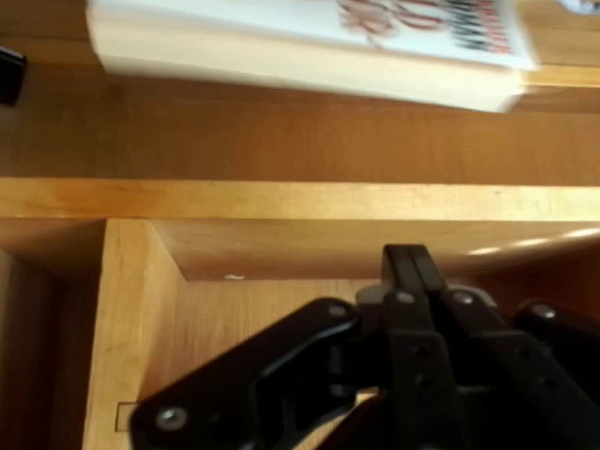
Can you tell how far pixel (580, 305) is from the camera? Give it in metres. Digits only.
0.314
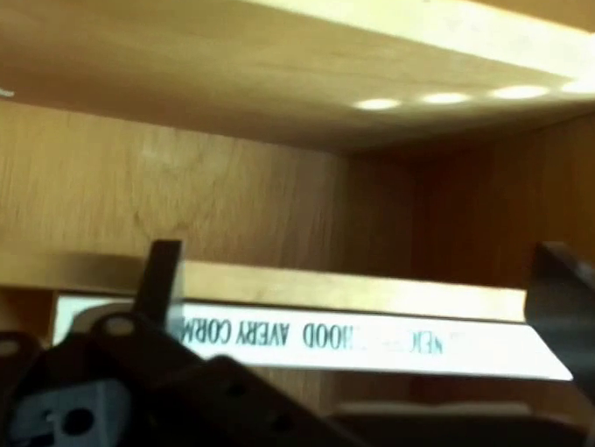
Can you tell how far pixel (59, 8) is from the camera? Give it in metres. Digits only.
0.185
